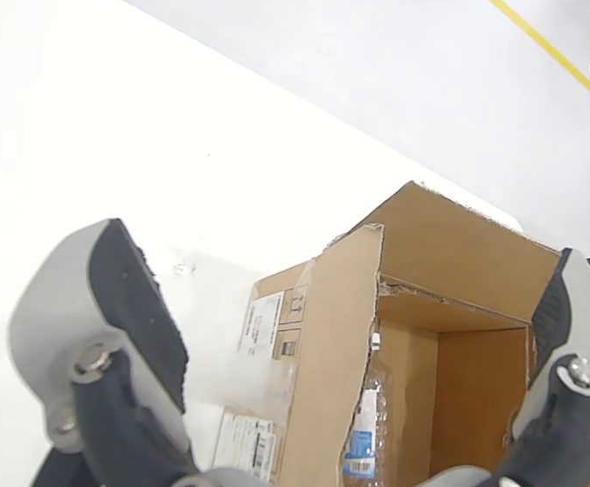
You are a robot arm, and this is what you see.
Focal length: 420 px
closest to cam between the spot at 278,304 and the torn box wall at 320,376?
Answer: The torn box wall at 320,376
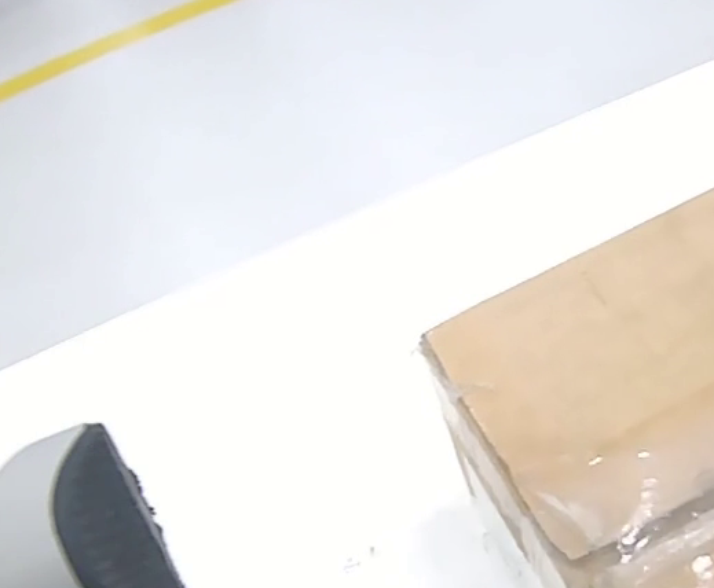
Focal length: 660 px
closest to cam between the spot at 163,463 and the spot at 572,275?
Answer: The spot at 572,275
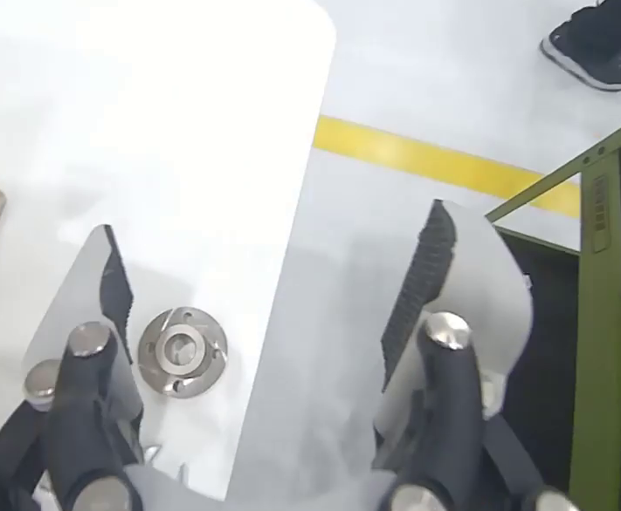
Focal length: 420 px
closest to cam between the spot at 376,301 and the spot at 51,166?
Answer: The spot at 51,166
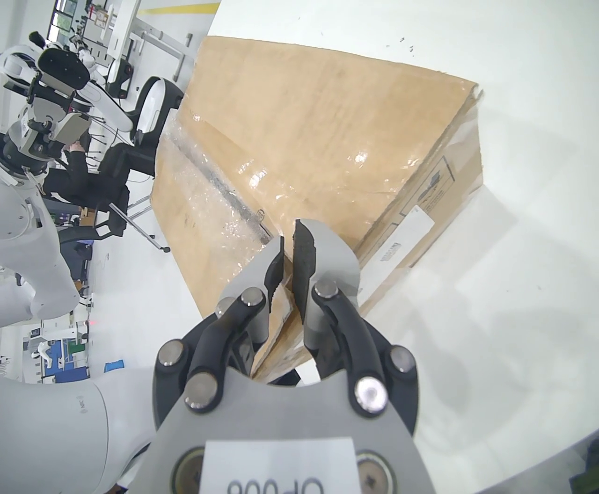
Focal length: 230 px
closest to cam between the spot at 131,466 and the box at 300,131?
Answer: The box at 300,131
